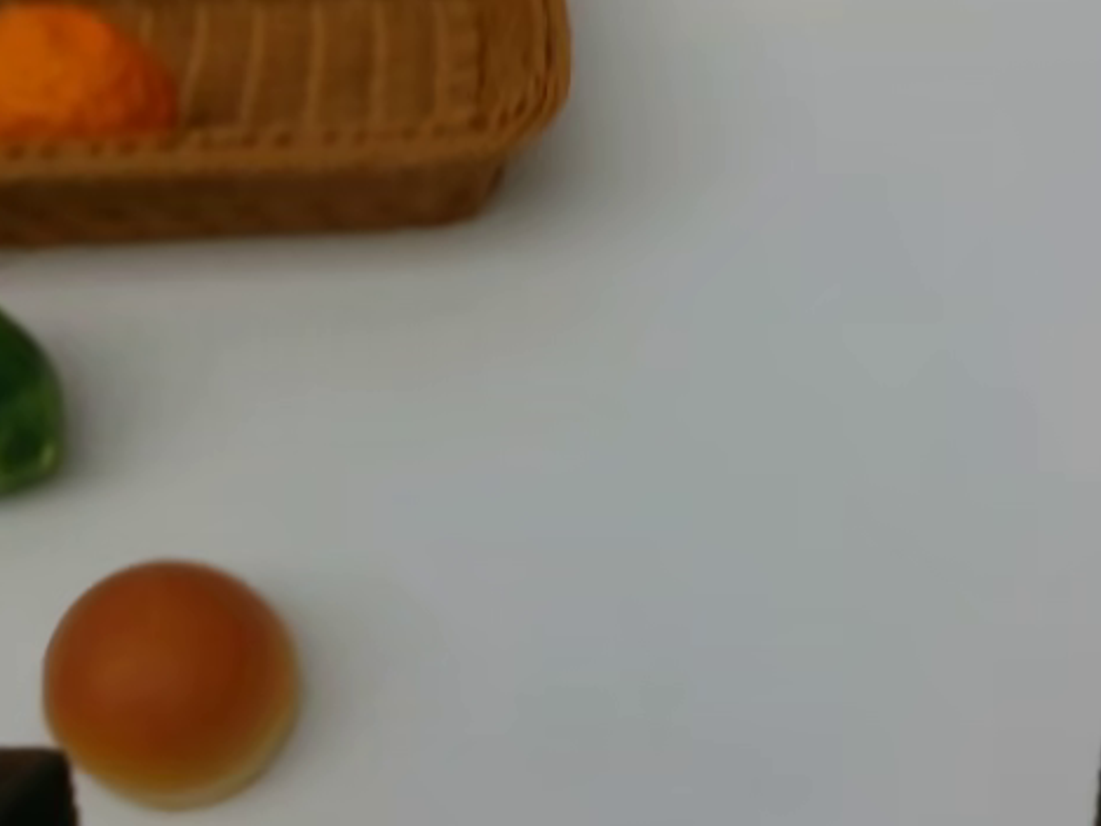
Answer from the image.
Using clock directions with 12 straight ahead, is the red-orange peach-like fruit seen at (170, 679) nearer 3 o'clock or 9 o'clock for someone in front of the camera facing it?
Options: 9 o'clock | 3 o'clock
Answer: 3 o'clock
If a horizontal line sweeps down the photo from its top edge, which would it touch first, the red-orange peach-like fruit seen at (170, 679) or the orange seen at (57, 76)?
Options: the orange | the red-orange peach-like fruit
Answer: the orange
